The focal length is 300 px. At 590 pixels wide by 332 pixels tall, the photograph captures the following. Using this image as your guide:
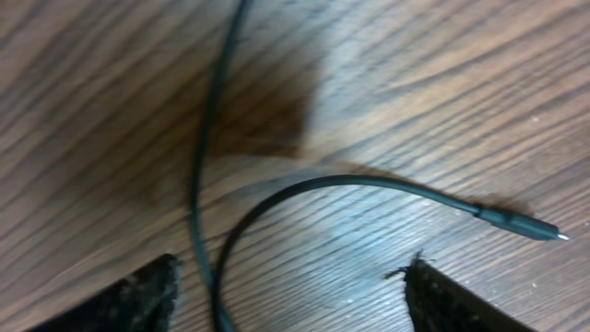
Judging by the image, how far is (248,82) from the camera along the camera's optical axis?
10.5cm

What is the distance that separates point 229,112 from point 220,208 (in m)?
0.039

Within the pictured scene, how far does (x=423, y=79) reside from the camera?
0.111m

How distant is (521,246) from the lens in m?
0.145

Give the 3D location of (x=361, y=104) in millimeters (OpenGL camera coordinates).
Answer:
(25, 23, -112)

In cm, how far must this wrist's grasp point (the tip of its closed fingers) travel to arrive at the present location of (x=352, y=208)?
4.4

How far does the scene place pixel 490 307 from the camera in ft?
0.210

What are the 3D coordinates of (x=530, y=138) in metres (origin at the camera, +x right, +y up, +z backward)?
(0.098, 0.012, -0.124)

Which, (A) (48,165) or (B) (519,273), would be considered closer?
(A) (48,165)

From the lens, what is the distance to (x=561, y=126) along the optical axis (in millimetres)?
124

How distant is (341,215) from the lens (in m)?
0.128

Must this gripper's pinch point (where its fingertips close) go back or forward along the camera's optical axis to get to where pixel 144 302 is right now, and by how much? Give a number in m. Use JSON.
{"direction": "back", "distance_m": 0.022}

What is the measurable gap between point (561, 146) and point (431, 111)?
0.210ft

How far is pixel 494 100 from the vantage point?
0.383 ft

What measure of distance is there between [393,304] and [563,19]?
13.9 cm

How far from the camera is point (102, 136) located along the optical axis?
106 millimetres

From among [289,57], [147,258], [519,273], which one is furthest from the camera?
[519,273]

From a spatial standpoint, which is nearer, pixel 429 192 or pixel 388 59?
pixel 388 59

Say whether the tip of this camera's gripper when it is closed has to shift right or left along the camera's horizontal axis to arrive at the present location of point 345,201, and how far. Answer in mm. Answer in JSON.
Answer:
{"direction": "right", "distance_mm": 22}

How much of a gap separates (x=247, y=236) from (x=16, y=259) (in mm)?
93

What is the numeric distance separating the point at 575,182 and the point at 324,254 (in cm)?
11.9

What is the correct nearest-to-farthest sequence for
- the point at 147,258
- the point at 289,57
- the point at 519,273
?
the point at 289,57, the point at 147,258, the point at 519,273

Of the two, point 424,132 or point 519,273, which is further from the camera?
point 519,273

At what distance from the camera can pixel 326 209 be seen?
4.97 inches

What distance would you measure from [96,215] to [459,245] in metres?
0.159

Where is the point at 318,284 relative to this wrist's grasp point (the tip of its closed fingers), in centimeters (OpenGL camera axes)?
(1.2, -2.2, -4.5)

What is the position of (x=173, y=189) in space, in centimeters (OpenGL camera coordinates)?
(-4.7, -0.9, -11.6)
